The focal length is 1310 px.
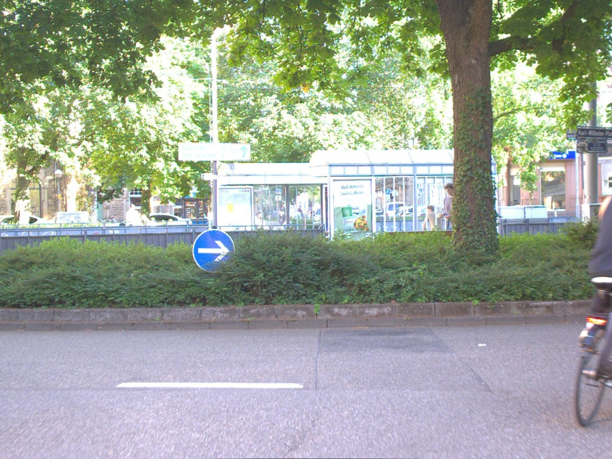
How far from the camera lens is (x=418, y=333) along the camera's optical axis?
15570mm

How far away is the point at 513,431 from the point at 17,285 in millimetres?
11481

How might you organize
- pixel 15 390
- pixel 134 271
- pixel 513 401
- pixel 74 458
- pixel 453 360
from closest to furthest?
pixel 74 458, pixel 513 401, pixel 15 390, pixel 453 360, pixel 134 271

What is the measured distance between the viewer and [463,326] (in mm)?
16740

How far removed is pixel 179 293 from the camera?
17.7m

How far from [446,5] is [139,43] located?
209 inches

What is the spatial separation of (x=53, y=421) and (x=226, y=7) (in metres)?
13.9

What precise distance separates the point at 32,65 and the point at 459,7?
7002mm

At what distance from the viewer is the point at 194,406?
979cm

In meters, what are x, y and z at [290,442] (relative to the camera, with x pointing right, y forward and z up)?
(-0.10, 8.26, -1.33)

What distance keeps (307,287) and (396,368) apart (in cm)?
565

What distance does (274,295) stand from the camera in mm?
17504

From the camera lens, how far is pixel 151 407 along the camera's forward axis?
977cm

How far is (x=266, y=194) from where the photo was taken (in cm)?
4500

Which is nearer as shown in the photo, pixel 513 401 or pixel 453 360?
pixel 513 401

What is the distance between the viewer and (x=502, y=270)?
1798cm

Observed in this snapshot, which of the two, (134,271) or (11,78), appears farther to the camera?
(11,78)

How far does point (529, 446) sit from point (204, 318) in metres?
9.52

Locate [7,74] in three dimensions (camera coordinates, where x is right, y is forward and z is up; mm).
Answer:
(-4976, 21861, 2581)

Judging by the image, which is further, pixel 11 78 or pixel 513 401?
pixel 11 78

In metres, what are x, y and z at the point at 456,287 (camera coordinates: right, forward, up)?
(1.99, 17.31, -0.76)

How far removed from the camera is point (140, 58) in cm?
2256

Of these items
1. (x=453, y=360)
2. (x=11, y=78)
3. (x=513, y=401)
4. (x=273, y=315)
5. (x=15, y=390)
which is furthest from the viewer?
(x=11, y=78)
